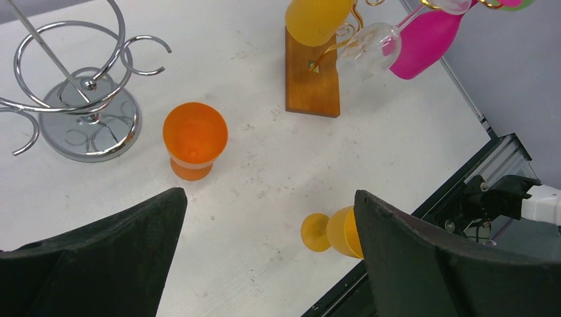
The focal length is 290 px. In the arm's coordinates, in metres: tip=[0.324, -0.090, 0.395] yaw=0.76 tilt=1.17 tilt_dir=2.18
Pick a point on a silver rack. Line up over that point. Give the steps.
Silver rack: pixel (88, 123)
Where the gripper would land: (206, 223)
Offset right in the picture: about -0.202 m
Offset up in the picture: about 0.155 m
Picture right, in the arm's axes = (cos(yaw), sin(yaw)) = (cos(0.76), sin(0.76)) = (0.725, 0.689)
Picture up, in the arm's axes = (-sin(yaw), cos(yaw)) = (-0.689, 0.725)
Move = offset right * picture right + offset up * picture up = -0.202 * (0.725, 0.689) + 0.155 * (-0.689, 0.725) = (-0.253, -0.027) m
Goal = tip + move = (0.324, -0.090) + (-0.253, -0.027) = (0.071, -0.117) m
Distance to move = sqrt((-0.253)^2 + (-0.027)^2) = 0.254 m
Lined up to begin with (within 0.02 m)? 0.254 >= 0.02, so no
